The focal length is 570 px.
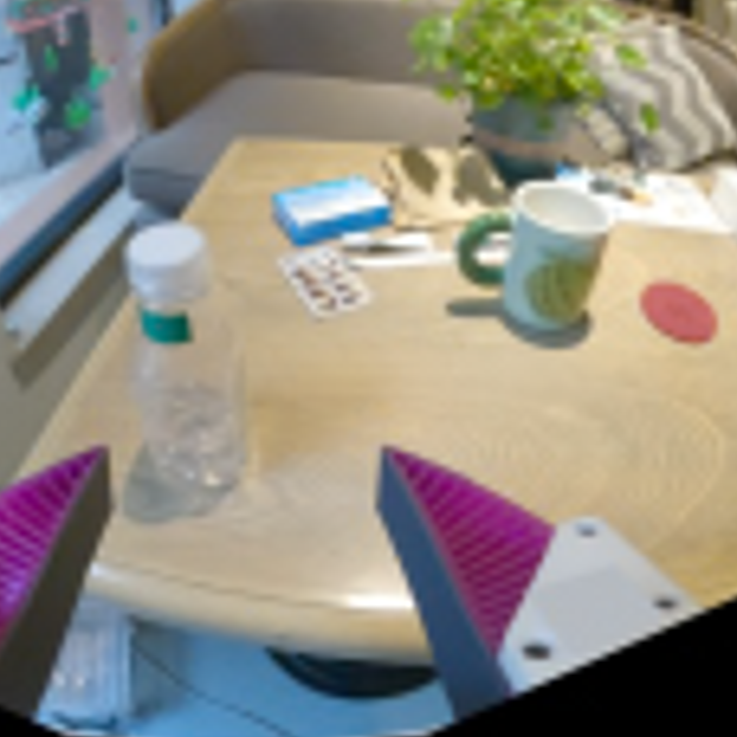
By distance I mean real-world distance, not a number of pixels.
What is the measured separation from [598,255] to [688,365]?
0.135 metres

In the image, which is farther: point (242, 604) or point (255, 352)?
point (255, 352)

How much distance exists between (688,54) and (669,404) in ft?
4.592

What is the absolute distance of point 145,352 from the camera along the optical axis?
27.7 centimetres

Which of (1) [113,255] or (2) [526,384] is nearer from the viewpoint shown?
(2) [526,384]

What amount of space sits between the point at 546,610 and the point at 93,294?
4.334 ft

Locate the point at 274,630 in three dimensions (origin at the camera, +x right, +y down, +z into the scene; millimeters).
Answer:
(-43, 147, 285)

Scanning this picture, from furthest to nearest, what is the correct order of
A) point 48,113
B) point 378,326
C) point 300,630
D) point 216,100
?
point 216,100
point 48,113
point 378,326
point 300,630

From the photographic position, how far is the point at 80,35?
3.778 ft

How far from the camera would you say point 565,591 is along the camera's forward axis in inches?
3.73

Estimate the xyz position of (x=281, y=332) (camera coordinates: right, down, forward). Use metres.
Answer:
(-0.069, -0.028, 0.450)

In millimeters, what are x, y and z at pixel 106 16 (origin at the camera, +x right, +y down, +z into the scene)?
(-720, -989, 1251)

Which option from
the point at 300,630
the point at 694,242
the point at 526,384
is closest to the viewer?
the point at 300,630

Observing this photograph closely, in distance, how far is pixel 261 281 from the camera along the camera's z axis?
1.637 feet

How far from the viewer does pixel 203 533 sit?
319 millimetres

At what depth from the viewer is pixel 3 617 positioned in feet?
0.245

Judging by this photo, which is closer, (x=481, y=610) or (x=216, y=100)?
(x=481, y=610)

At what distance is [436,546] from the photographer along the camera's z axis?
11.5 centimetres

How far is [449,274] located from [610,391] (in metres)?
0.188

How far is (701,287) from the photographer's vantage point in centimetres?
51.4

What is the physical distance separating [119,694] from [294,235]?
79.3cm

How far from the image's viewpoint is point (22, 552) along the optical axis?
0.094 metres

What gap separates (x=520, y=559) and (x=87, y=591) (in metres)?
0.279
